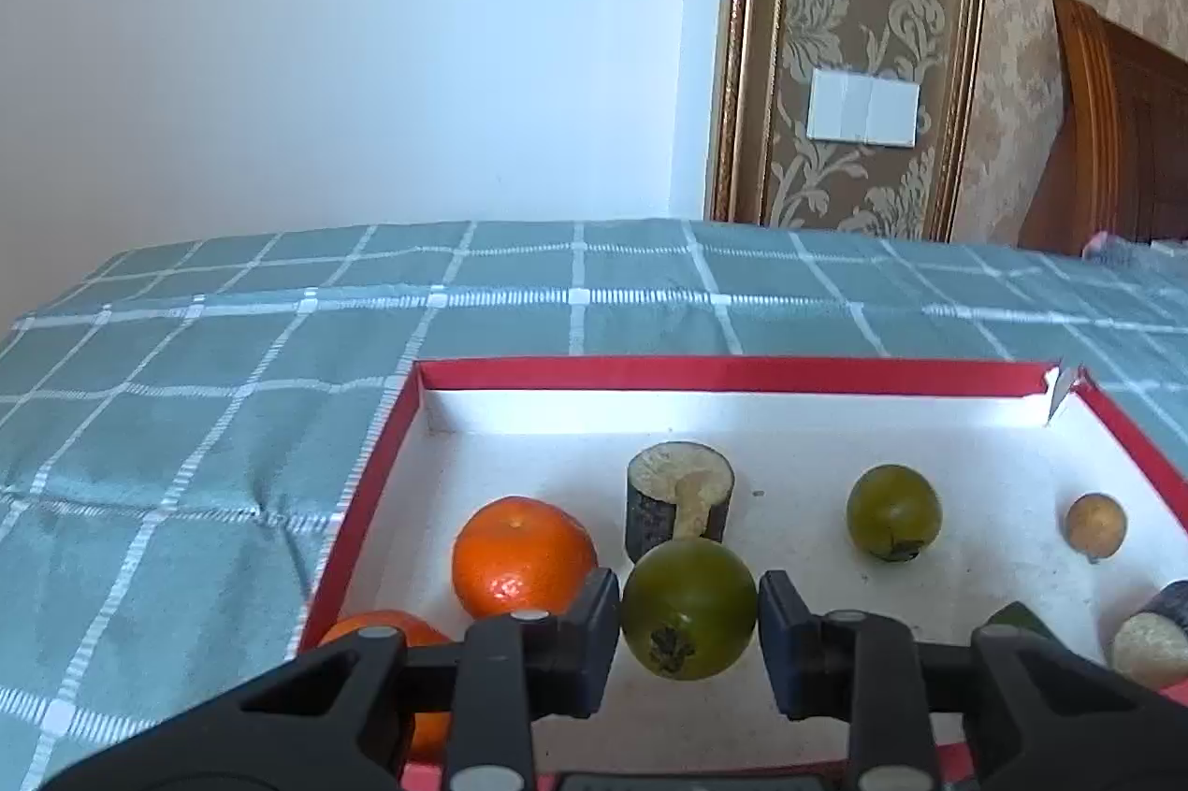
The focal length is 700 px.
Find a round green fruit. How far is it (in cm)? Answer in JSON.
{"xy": [688, 597], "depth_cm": 13.5}
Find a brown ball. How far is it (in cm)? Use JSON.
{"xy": [1097, 522], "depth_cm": 23.7}
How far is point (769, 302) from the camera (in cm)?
43.9
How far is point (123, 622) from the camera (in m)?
0.175
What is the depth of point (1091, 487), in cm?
28.8
